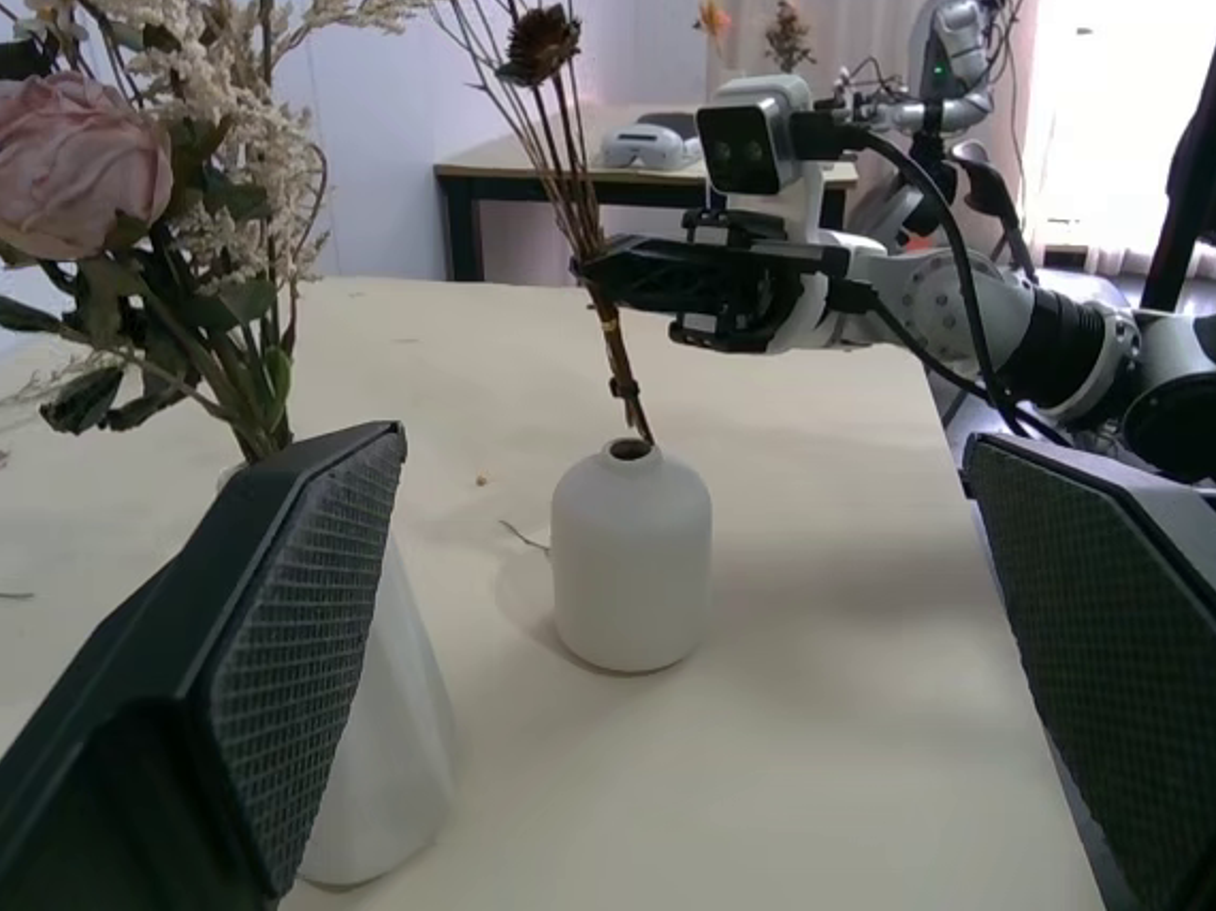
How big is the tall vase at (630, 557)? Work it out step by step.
Real size ≈ 10.3 cm
Opposite edges: (627, 671), (634, 441)
Size in pixels = √((634 − 627)² + (671 − 441)²) = 230 px
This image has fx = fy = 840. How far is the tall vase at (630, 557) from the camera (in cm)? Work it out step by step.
Depth = focal length × real size / size in pixels = 840 × 10.3 / 230 = 37.6 cm
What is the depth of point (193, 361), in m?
0.23
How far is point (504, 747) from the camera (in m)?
0.34
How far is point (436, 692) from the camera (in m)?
0.30
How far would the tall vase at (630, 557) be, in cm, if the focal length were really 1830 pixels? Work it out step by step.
Depth = focal length × real size / size in pixels = 1830 × 10.3 / 230 = 82.0 cm
